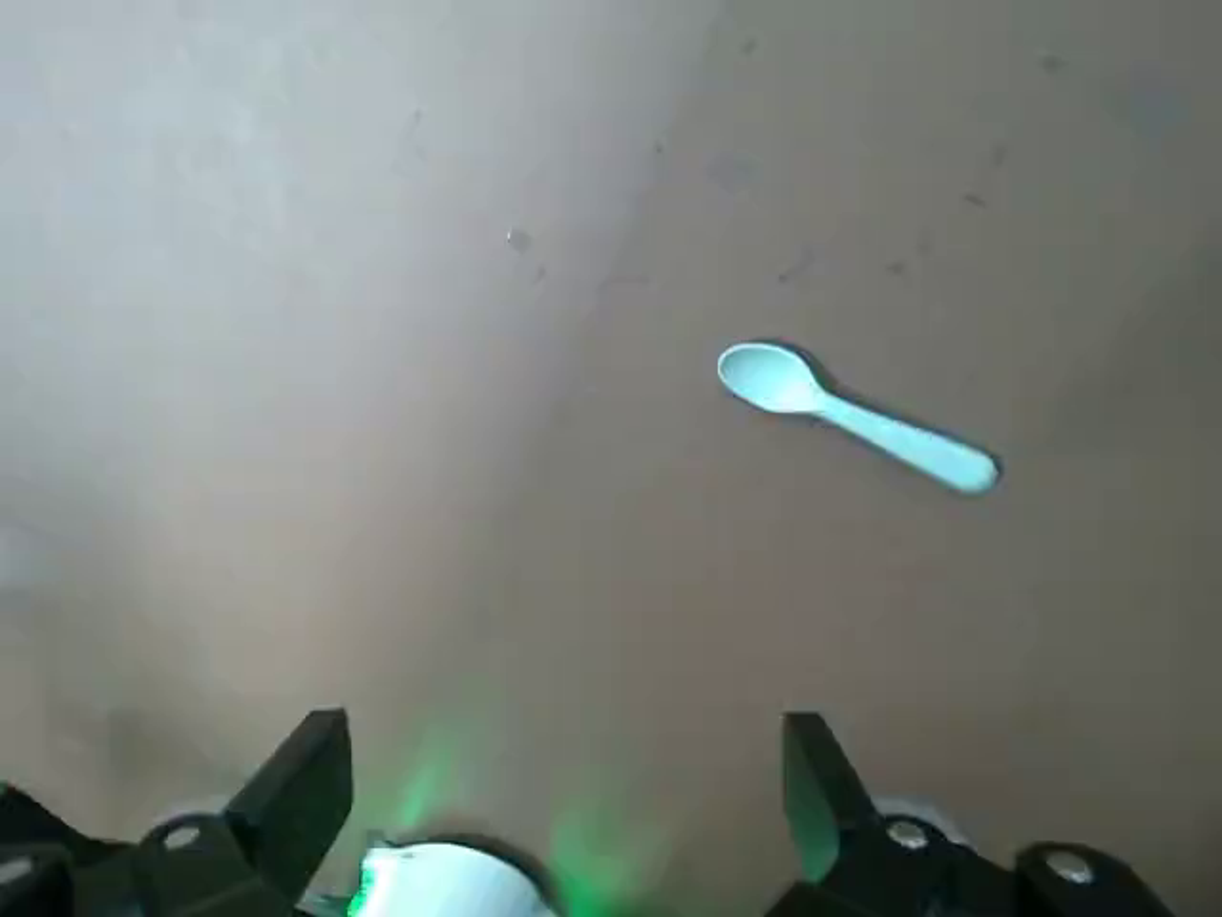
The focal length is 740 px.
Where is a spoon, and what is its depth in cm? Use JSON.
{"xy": [852, 417], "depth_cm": 38.9}
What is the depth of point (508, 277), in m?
0.386
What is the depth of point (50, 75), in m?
0.373
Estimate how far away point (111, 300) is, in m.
0.433
